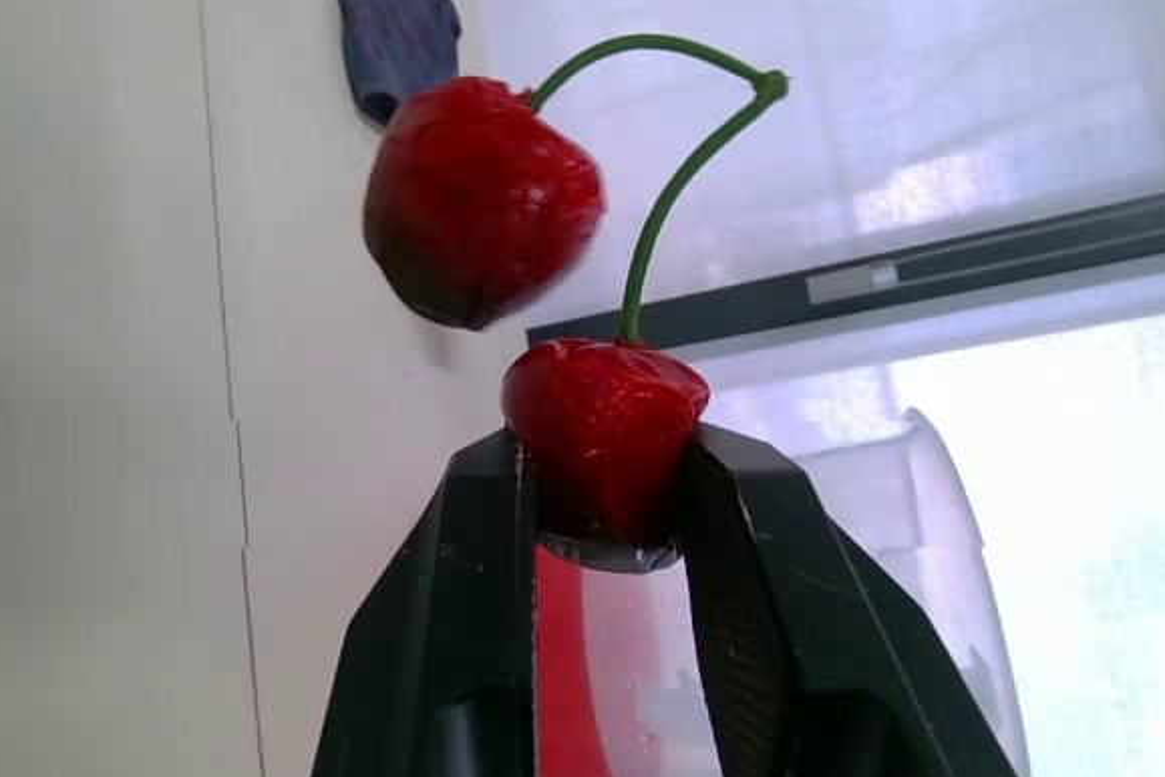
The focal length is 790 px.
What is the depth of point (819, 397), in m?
0.726
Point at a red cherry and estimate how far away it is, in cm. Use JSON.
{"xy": [483, 202], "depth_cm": 8.7}
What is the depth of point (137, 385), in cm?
25.2
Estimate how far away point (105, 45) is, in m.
0.267
